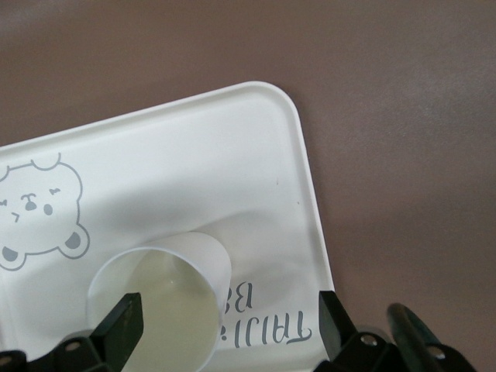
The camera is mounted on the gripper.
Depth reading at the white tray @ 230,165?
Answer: 23.2 centimeters
